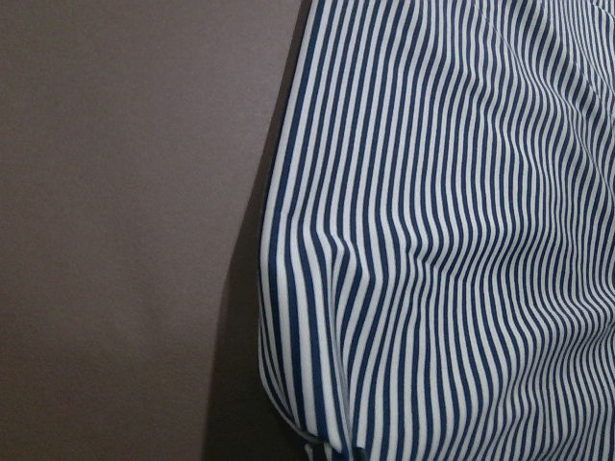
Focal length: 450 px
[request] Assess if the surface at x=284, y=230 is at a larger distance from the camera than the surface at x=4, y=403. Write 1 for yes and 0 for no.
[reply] 1
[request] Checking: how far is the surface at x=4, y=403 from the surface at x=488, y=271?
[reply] 20.6 cm
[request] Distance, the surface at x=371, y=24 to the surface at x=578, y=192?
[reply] 16.9 cm
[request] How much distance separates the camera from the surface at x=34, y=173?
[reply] 14.1 cm
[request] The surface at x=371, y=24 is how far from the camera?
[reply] 21.7 cm
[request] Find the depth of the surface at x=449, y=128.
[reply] 23.3 cm
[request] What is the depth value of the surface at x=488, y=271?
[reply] 22.6 cm
